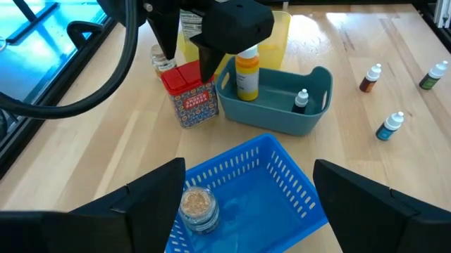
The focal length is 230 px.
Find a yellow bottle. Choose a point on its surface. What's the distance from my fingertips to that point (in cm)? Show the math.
Where the fingertips would meet: at (248, 168), depth ≈ 11.0 cm
Yellow bottle: at (246, 70), depth ≈ 32.7 cm
Ahead = object depth - fingertip depth = 32.7 - 11.0 = 21.7 cm
Right of the fingertips ≈ 1.8 cm
Down from the fingertips ≈ -10.2 cm
Straight-line distance = √(ahead² + right² + down²) = √(21.7² + 1.8² + (-10.2)²) = 24.0 cm
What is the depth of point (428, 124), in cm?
33.2
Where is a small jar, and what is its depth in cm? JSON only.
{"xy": [197, 207], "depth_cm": 22.1}
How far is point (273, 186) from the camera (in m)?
0.285
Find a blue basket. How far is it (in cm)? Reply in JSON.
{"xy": [246, 190], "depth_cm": 28.6}
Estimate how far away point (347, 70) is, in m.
0.411
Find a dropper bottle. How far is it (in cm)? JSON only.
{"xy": [301, 100], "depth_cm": 32.4}
